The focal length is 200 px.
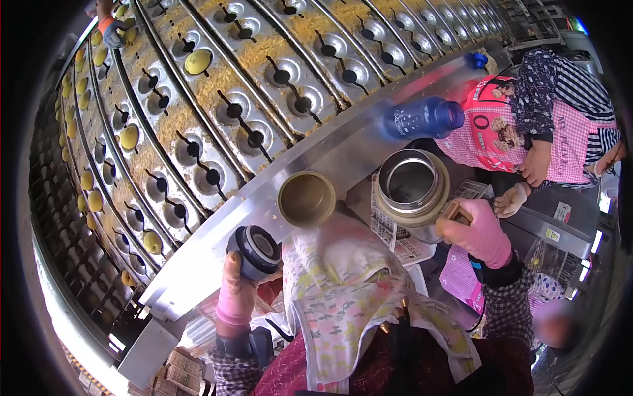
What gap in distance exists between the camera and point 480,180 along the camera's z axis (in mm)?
1468

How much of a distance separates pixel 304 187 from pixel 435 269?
157.5 cm

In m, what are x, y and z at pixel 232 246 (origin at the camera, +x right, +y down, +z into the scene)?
(-0.137, 0.061, 0.269)

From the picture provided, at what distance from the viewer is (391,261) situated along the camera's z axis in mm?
389

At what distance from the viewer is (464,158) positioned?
704mm

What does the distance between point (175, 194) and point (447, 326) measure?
2.023ft

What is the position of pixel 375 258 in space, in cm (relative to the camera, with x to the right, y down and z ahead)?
(9.5, 10.4, 37.7)

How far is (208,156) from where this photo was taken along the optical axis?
0.416m

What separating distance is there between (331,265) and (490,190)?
5.081 ft

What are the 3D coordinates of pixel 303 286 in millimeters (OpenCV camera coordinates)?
(-47, 168, 392)

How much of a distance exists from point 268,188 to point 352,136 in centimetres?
23.0

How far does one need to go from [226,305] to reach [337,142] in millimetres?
394

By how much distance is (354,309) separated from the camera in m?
0.228

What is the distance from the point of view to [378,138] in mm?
478

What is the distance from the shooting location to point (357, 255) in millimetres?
392

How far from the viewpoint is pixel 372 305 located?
0.792 ft

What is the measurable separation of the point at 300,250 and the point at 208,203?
10.17 inches

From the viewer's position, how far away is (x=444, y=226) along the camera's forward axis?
223 millimetres
